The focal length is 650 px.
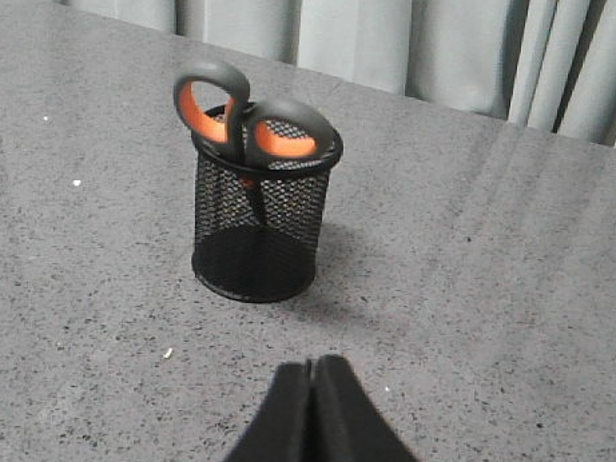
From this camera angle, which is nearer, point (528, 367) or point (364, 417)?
point (364, 417)

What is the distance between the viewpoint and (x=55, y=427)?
310 millimetres

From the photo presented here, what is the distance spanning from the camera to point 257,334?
1.247 ft

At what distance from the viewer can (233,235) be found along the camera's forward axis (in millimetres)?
374

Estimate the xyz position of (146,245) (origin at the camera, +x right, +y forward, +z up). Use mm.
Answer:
(-108, 437, -9)

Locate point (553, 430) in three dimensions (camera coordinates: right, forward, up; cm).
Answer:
(13.0, 34.7, -10.6)

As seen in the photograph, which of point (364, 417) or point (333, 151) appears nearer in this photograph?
point (364, 417)

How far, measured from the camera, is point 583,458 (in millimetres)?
334

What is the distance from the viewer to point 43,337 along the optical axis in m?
0.357

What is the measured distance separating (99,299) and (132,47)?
42.6cm

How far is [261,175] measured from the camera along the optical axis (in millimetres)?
339

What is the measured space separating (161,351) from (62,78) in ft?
1.269

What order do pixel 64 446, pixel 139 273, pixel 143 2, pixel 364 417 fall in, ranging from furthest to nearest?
pixel 143 2, pixel 139 273, pixel 64 446, pixel 364 417

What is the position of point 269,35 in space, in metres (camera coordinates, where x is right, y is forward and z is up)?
(-0.044, 0.751, 0.224)

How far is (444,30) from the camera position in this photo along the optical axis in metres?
0.716

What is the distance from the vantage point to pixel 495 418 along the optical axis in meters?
0.350

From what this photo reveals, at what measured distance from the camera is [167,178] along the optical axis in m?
0.511

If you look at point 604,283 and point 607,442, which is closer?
point 607,442

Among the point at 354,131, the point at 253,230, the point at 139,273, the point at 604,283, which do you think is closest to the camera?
the point at 253,230

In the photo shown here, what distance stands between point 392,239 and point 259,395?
183mm

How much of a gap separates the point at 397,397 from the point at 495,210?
0.783 feet

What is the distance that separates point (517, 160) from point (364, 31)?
218mm

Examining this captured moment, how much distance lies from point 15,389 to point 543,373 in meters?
0.287
